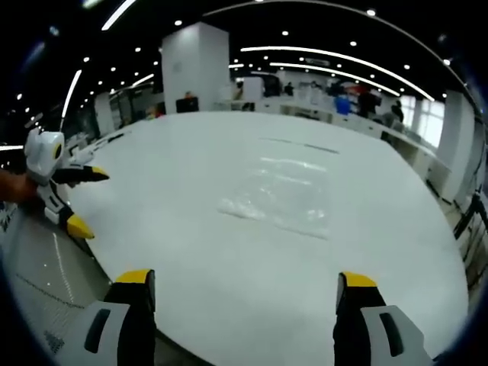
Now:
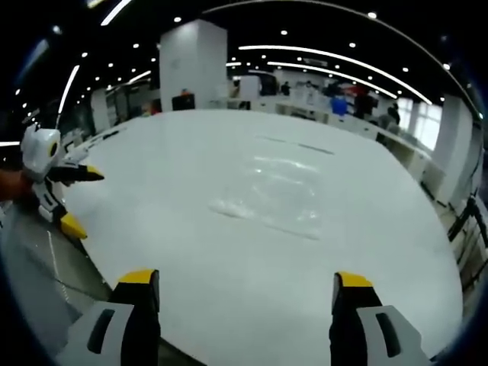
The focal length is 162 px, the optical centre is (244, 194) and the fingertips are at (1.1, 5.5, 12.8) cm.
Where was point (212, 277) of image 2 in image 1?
[217, 278]
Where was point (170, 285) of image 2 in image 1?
[174, 286]
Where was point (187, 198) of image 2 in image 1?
[193, 200]
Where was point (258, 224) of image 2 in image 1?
[265, 225]
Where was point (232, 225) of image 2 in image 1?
[238, 226]
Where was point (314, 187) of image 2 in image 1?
[321, 187]
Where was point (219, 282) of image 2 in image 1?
[225, 283]
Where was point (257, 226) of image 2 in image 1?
[264, 226]
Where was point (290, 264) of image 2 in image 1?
[297, 264]
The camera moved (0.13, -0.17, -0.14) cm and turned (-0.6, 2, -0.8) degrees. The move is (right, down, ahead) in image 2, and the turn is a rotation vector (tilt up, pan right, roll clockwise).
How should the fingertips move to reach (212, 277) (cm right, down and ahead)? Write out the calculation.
Same point in image 1: (217, 278)
Lens distortion: too large to triangulate
Estimated depth ~ 16.2 cm
Right of the camera ~ -3.6 cm
Down from the camera ~ 9.3 cm
Offset = (right, down, depth) - fingertips = (-3.6, 9.3, 16.2) - (1.1, 5.5, 12.8) = (-4.7, 3.8, 3.4) cm
Is that point where the fingertips would close? no
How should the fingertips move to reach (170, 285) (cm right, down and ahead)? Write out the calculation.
Same point in image 1: (174, 286)
Lens distortion: too large to triangulate
Estimated depth ~ 14.7 cm
Right of the camera ~ -8.3 cm
Down from the camera ~ 10.3 cm
Offset = (right, down, depth) - fingertips = (-8.3, 10.3, 14.7) - (1.1, 5.5, 12.8) = (-9.4, 4.8, 1.9) cm
Is that point where the fingertips would close? no
